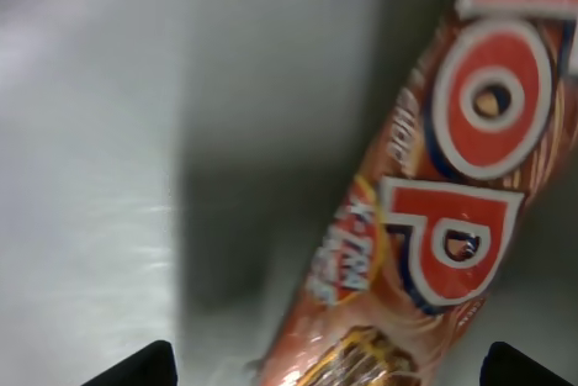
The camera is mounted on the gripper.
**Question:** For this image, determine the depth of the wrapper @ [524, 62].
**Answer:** 0.082 metres.

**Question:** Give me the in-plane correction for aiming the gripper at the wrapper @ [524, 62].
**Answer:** Right: 0.042 metres, up: 0.066 metres.

